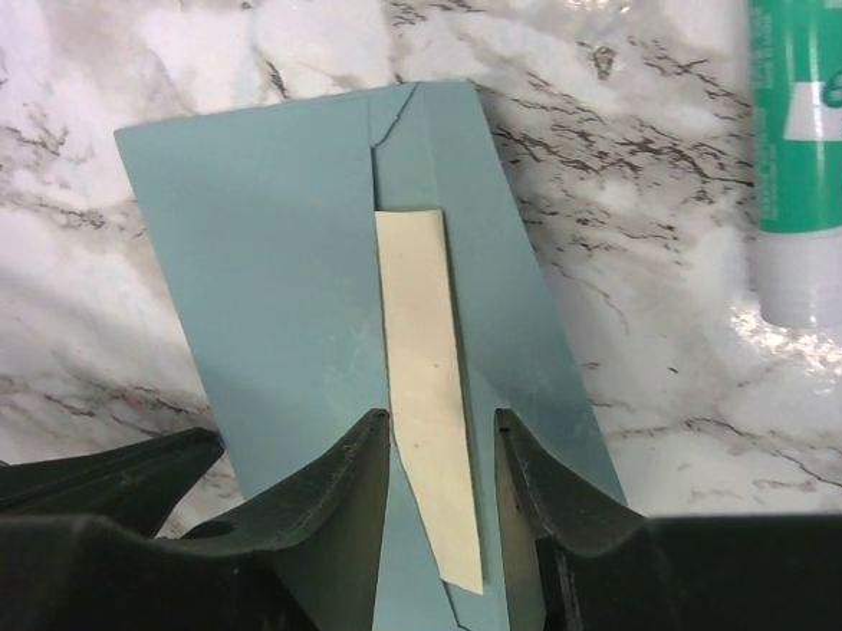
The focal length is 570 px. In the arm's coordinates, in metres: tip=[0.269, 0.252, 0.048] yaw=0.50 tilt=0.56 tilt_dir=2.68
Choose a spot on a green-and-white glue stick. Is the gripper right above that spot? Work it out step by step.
Green-and-white glue stick: at (806, 42)
Where the gripper would land: (477, 373)
Offset right in the image ≈ 0.071 m
Offset up in the image ≈ 0.088 m
Image right, in the arm's axes = (cos(yaw), sin(yaw)) = (cos(0.50), sin(0.50)) = (0.878, 0.479)
Image up, in the arm's axes = (-sin(yaw), cos(yaw)) = (-0.479, 0.878)
Move = offset right × image right + offset up × image up = 0.071 × (0.878, 0.479) + 0.088 × (-0.479, 0.878) = (0.020, 0.111) m
Goal = tip + move = (0.269, 0.252) + (0.020, 0.111) = (0.289, 0.363) m
Distance to move = √(0.020² + 0.111²) = 0.113 m
Lined up (within 0.02 m)? 0.113 ≥ 0.02, so no
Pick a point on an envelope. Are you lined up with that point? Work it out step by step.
Envelope: at (260, 200)
Where the gripper would land: (477, 373)
Offset right in the image ≈ -0.071 m
Offset up in the image ≈ 0.050 m
Image right, in the arm's axes = (cos(yaw), sin(yaw)) = (cos(0.50), sin(0.50)) = (0.878, 0.479)
Image up, in the arm's axes = (-sin(yaw), cos(yaw)) = (-0.479, 0.878)
Move = offset right × image right + offset up × image up = -0.071 × (0.878, 0.479) + 0.050 × (-0.479, 0.878) = (-0.086, 0.010) m
Goal = tip + move = (0.269, 0.252) + (-0.086, 0.010) = (0.183, 0.262) m
Distance to move = √((-0.086)² + 0.010²) = 0.087 m
Lined up (within 0.02 m)? 0.087 ≥ 0.02, so no
